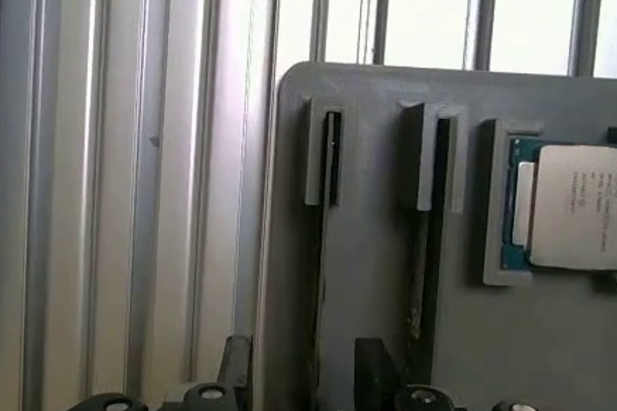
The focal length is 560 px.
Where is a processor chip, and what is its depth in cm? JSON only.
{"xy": [589, 185], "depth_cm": 18.7}
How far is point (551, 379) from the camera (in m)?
0.205
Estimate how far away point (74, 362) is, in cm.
21.2
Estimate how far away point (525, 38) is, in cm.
20.5
